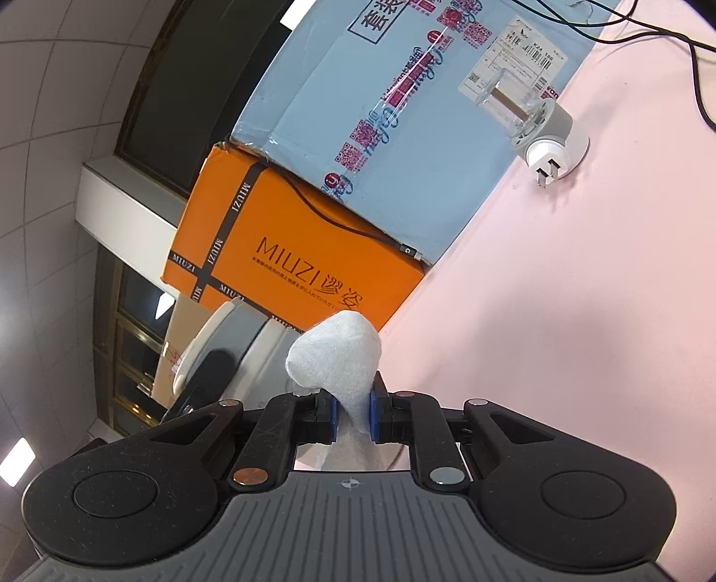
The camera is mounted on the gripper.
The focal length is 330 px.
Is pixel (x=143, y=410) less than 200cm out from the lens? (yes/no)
no
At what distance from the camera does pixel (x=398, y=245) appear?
~37.3cm
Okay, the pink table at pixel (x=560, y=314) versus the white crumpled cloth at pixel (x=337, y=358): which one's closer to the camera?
the white crumpled cloth
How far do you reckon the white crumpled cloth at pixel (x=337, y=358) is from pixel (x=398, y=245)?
~27.8cm
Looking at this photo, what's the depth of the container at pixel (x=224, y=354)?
~18.3cm
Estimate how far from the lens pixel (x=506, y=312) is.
~20.6cm
